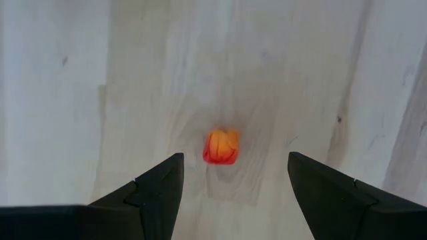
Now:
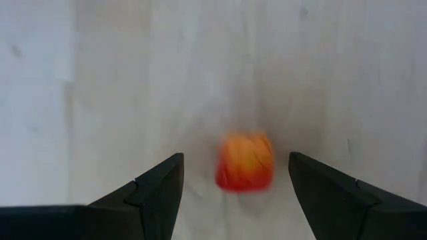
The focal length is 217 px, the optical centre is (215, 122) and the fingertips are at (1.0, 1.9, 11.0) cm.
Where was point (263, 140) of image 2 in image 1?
[234, 134]
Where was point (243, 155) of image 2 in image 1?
[221, 142]
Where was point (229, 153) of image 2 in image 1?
[212, 140]
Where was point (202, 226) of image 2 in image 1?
[192, 185]
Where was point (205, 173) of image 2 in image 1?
[195, 151]
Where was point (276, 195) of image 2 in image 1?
[240, 168]
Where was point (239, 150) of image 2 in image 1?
[218, 138]
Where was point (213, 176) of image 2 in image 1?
[200, 153]
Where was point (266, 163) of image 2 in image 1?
[235, 148]
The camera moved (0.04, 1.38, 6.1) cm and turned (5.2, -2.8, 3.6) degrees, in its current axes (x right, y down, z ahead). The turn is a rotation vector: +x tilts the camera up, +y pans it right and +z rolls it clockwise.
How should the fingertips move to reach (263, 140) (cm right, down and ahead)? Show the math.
Same point in image 1: (234, 134)
Lens distortion: small
Corrected for the turn = (234, 134) rotated by (-5.2, 2.8, -3.6) degrees = (246, 152)
Disparity in x = 246 - 263 = -17 px
Pixels from centre = 246 - 215 = 31 px
Depth = (focal length * move right - pixels from centre * move ahead) / disparity = (217 * 0.04 - 31 * 6.1) / (-17) = (8.68 - 189.1) / (-17) = -180.42 / (-17) = 10.6 cm
Right of the camera = (x - centre x) * depth / focal length = (263 - 215) * 10.6 / 217 = 2.3 cm
Down from the camera = (y - centre y) * depth / focal length = (140 - 122) * 10.6 / 217 = 0.9 cm
From the fingertips = (right, down, depth) - fingertips = (2.3, 0.9, 10.6) - (1.0, 1.9, 11.0) = (1.3, -1.0, -0.4) cm
Between the fingers? maybe
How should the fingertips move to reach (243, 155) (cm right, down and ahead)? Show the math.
Same point in image 1: (221, 142)
Lens distortion: small
Corrected for the turn = (221, 142) rotated by (-5.2, 2.8, -3.6) degrees = (234, 161)
Disparity in x = 234 - 243 = -9 px, too small to triangulate
Estimated depth ~ 9.8 cm
Right of the camera = (x - centre x) * depth / focal length = (243 - 215) * 9.8 / 217 = 1.3 cm
Down from the camera = (y - centre y) * depth / focal length = (155 - 122) * 9.8 / 217 = 1.5 cm
From the fingertips = (right, down, depth) - fingertips = (1.3, 1.5, 9.8) - (1.0, 1.9, 11.0) = (0.3, -0.4, -1.2) cm
Between the fingers? yes
